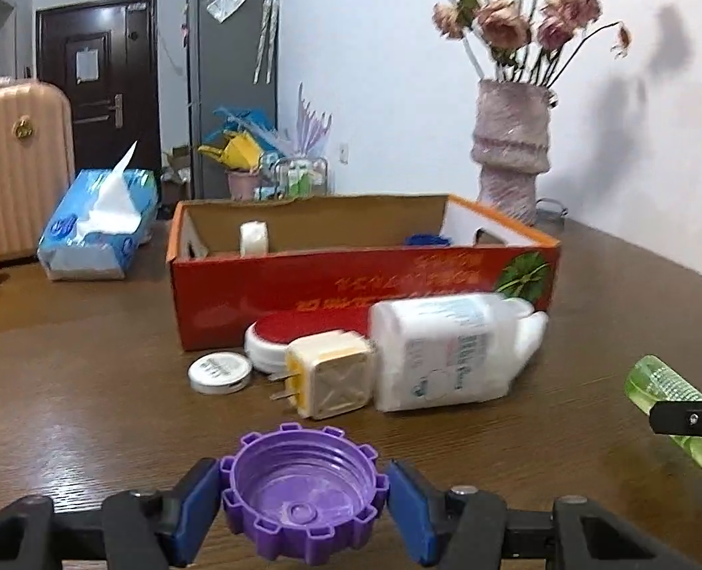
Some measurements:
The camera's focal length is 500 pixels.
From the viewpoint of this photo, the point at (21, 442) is 9.5 inches away.
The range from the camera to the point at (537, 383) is 13.2 inches.
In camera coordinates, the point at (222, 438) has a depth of 10.4 inches.
